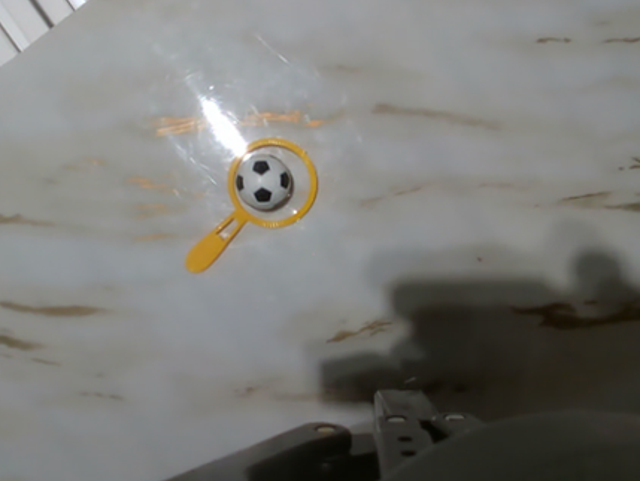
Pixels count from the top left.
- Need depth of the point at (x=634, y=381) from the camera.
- About 47 cm.
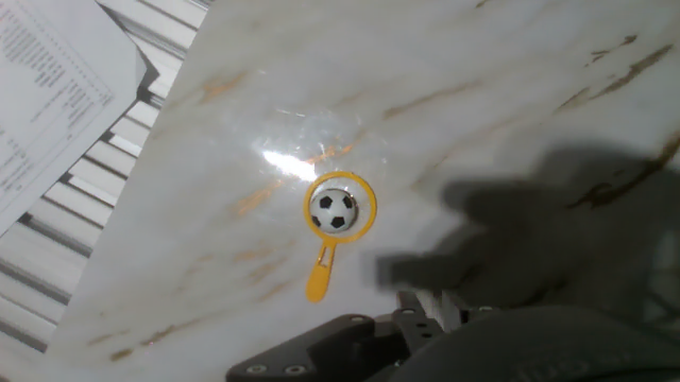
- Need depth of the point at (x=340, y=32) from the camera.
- About 39 cm.
